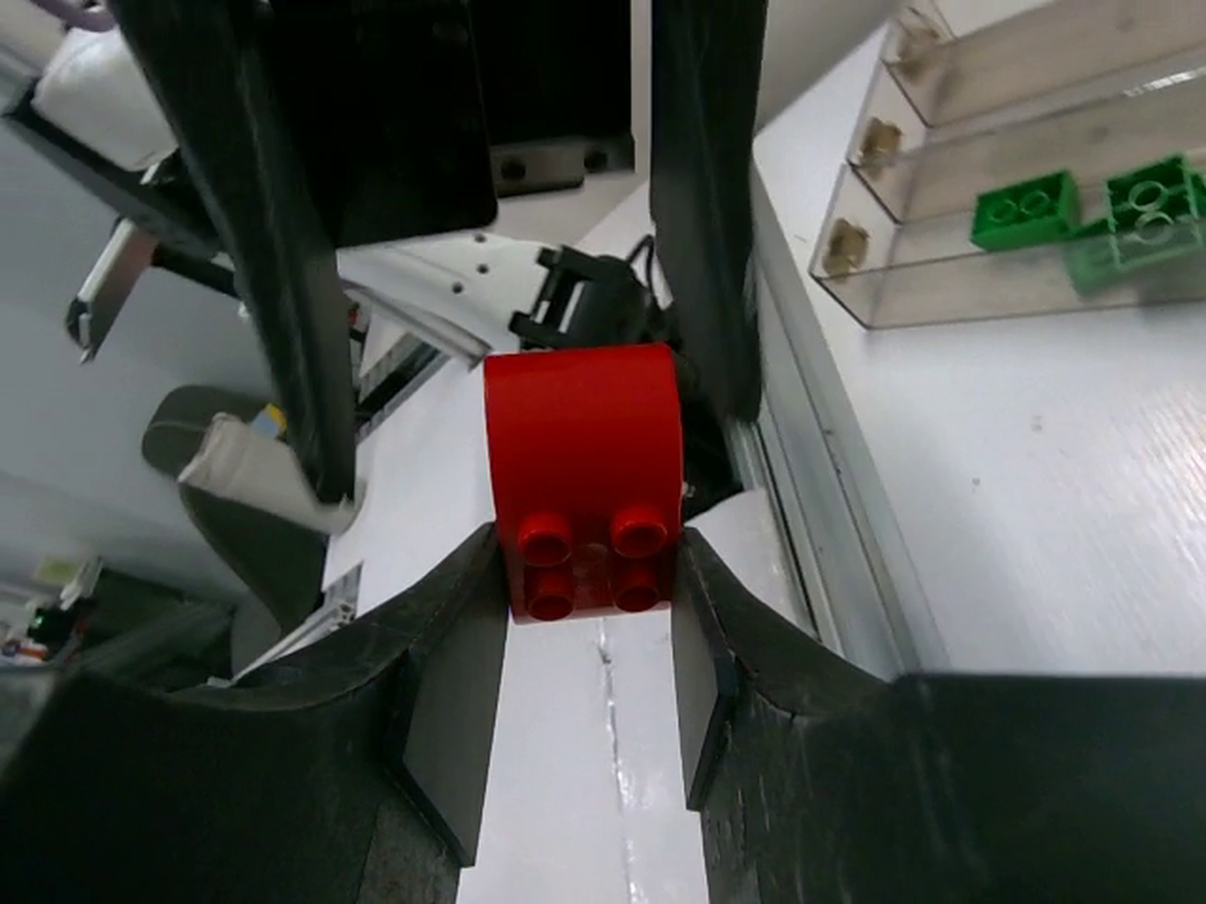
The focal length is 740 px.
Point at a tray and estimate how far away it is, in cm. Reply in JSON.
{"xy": [980, 78], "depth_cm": 48.2}
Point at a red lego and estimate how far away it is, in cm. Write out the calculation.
Pixel: (581, 473)
Edges: (492, 489), (683, 476)
Span in the image = √((683 - 492)² + (489 - 476)²) = 191 px
Actual span ≈ 3.2 cm
Depth = focal length × actual span / span in the image = 740 × 3.2 / 191 = 12.4 cm
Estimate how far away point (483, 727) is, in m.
0.115
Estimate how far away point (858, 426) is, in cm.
44.2
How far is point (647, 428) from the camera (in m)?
0.120
